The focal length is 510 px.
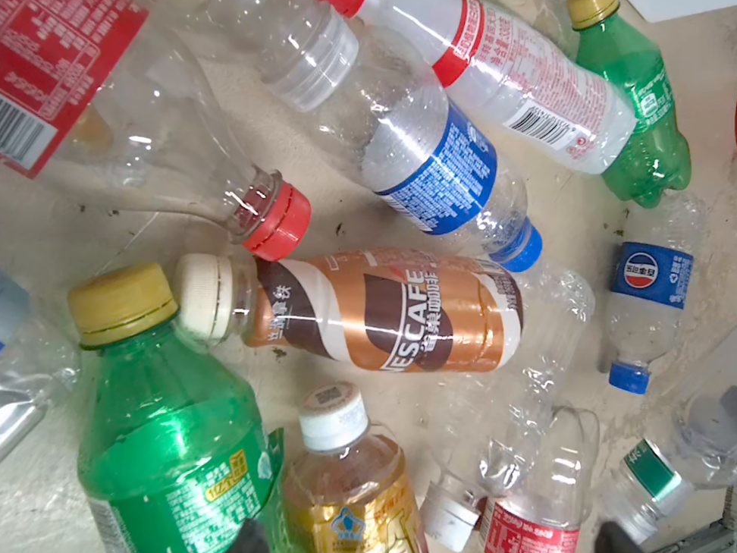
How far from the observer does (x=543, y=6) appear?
1.093 feet

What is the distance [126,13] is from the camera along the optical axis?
0.158 m

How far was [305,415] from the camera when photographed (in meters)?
0.234

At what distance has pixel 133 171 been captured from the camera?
173 millimetres

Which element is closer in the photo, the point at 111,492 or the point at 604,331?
the point at 111,492

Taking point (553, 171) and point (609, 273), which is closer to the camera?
point (553, 171)

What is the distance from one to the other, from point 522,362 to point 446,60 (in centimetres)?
16.3

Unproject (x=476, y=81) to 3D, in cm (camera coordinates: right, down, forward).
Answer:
(5.6, -9.4, 25.3)

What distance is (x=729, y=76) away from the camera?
0.512 metres

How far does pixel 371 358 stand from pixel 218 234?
3.34 inches

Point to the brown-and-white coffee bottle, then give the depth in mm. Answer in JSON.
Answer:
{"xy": [386, 312], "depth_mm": 226}

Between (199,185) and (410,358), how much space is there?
11.3 cm

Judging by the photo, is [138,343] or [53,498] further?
[53,498]

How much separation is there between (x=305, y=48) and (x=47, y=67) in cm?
8.6

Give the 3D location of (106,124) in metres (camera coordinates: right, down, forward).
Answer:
(-0.075, -0.042, 0.158)

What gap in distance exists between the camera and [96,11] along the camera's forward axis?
0.150 meters

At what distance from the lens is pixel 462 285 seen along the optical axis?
24.5 centimetres

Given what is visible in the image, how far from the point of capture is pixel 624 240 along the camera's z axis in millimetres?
403
